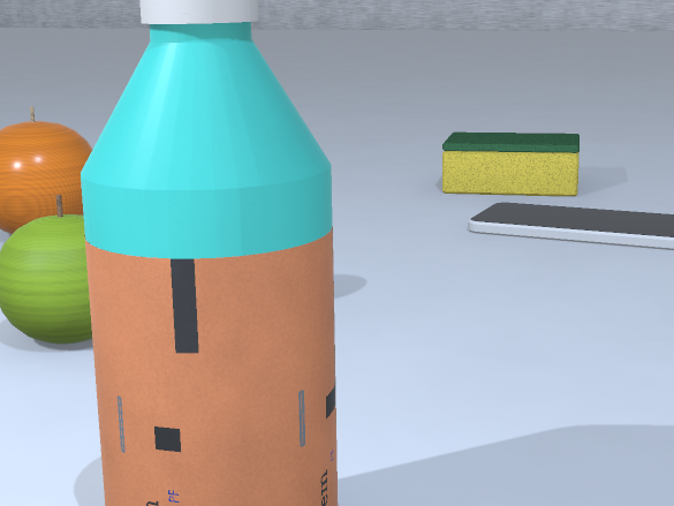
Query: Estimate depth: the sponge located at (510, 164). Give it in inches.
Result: 32.8
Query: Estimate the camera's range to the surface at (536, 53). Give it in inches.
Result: 97.7
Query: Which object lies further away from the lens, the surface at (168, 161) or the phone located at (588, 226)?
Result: phone located at (588, 226)
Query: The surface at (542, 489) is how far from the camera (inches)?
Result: 13.9
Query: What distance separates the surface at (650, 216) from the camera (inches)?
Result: 28.3
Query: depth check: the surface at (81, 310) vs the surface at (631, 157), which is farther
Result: surface at (631, 157)
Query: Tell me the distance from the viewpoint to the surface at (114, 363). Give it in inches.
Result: 10.7
